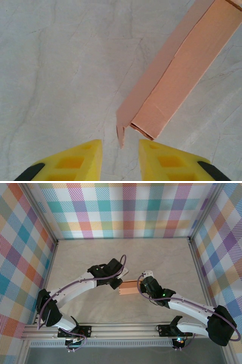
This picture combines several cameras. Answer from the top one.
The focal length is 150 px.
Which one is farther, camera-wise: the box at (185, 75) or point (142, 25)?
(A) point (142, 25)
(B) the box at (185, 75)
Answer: A
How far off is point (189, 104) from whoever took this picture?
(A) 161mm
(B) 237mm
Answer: B
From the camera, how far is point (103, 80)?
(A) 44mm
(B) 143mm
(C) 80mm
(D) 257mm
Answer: D
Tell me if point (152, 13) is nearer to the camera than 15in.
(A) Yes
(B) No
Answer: A
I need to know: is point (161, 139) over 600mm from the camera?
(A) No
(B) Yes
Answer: A
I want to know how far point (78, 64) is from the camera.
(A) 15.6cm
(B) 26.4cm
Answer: B
